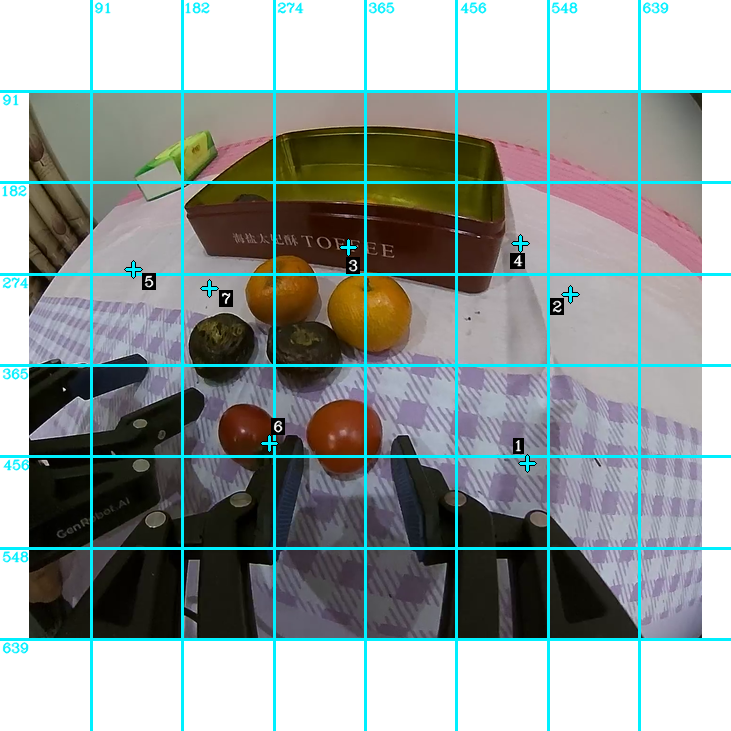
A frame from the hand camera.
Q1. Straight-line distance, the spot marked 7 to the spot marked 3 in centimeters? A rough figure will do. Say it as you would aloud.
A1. eleven centimetres

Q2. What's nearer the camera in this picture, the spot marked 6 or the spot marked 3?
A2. the spot marked 6

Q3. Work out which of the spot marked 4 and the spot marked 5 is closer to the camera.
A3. the spot marked 4

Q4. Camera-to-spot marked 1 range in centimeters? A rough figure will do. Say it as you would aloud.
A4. twelve centimetres

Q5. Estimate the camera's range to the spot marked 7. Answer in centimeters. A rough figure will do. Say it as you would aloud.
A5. twenty centimetres

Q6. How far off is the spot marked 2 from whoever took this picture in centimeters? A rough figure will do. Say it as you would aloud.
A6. seventeen centimetres

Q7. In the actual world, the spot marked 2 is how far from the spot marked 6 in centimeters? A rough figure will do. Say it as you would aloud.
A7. twenty-one centimetres

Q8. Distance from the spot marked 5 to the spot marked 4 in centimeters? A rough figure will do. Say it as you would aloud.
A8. thirty-seven centimetres

